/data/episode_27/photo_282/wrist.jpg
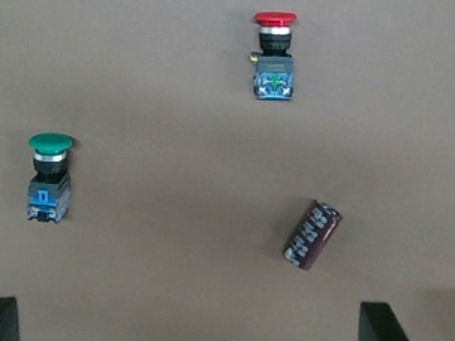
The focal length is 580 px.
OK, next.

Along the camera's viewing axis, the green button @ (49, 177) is 54.2 cm out.
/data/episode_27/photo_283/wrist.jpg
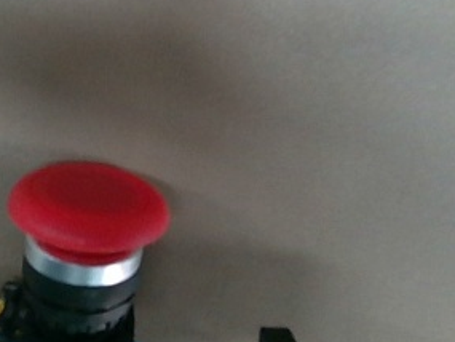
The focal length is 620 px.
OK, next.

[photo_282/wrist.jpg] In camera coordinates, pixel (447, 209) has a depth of 57.3 cm.
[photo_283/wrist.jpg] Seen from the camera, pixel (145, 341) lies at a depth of 18.2 cm.
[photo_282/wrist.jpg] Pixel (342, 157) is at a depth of 56.2 cm.
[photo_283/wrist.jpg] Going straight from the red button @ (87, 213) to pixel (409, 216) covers 8.9 cm.
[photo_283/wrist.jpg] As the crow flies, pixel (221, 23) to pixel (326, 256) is 7.1 cm.
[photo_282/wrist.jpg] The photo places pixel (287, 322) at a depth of 60.7 cm.
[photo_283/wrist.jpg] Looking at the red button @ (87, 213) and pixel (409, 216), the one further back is pixel (409, 216).
